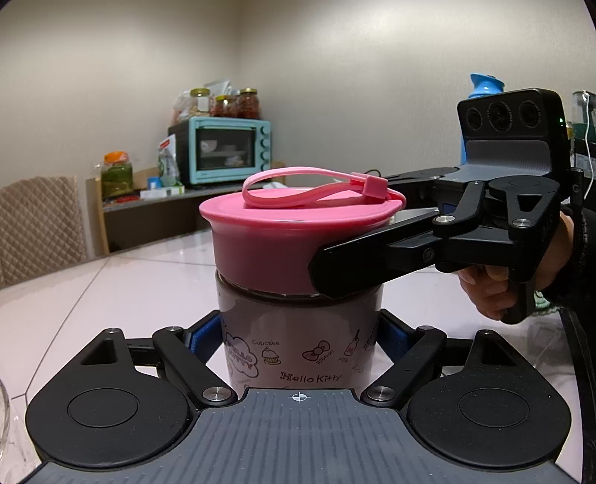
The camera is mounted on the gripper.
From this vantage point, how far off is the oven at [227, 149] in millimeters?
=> 1229 mm.
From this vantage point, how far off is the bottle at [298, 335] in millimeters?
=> 99 mm.
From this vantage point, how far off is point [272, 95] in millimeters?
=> 1296 mm.
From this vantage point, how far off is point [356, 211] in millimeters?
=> 105 mm.
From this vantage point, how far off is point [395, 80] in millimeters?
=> 908 mm.
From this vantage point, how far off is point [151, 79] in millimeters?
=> 1068 mm.
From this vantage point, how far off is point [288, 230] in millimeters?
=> 86 mm.
